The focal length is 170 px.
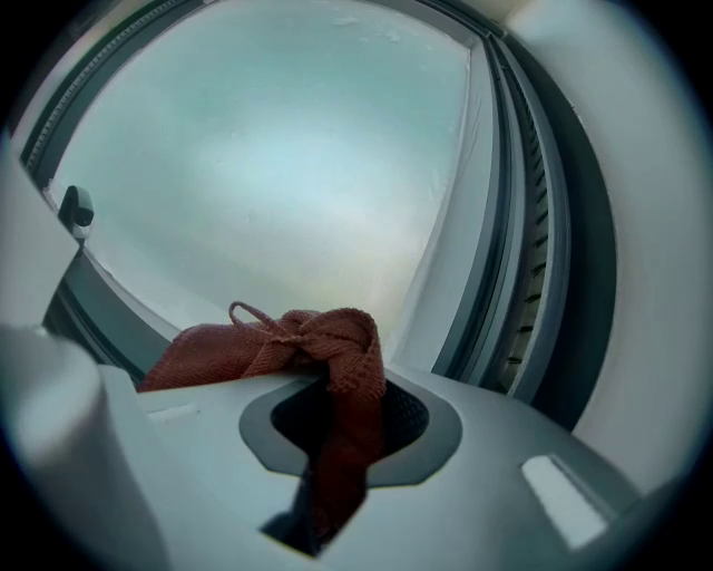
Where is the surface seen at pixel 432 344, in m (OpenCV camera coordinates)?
(0.048, 0.040, 0.096)

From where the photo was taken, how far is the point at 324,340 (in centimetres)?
7.9

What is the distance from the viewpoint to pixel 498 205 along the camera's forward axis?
0.264 ft

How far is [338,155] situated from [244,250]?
0.098m

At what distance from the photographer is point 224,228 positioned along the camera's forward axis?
97mm

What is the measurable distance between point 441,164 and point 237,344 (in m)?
0.215

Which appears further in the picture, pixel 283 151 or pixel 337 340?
pixel 283 151

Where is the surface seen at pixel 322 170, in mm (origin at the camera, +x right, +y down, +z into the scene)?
(-25, -80, 110)

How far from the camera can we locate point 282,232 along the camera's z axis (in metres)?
0.107

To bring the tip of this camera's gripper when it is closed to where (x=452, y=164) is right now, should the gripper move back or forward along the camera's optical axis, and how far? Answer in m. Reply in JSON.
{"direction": "forward", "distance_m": 0.023}

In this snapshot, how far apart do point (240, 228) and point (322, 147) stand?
8.5cm

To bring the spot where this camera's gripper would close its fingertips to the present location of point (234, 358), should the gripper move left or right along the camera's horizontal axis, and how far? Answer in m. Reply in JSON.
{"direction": "left", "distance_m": 0.065}

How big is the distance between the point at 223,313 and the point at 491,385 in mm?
160

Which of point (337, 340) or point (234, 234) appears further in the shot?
point (234, 234)

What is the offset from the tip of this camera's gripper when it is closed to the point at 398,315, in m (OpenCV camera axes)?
(0.039, -0.025, 0.019)

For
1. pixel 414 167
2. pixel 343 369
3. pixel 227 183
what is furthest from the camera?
pixel 414 167

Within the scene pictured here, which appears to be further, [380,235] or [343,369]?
[380,235]

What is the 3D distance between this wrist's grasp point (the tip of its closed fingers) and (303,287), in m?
0.056

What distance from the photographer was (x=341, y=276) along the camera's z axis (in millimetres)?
117

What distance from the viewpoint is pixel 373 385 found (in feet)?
0.228

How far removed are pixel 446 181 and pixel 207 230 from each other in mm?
198

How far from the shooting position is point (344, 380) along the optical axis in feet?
0.229

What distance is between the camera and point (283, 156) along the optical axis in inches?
4.06

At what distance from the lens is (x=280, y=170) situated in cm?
10.3

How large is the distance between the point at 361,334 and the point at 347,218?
0.261 ft

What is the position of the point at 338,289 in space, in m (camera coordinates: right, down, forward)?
(-0.013, 0.007, 0.116)

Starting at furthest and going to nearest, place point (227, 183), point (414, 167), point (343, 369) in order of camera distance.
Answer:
1. point (414, 167)
2. point (227, 183)
3. point (343, 369)
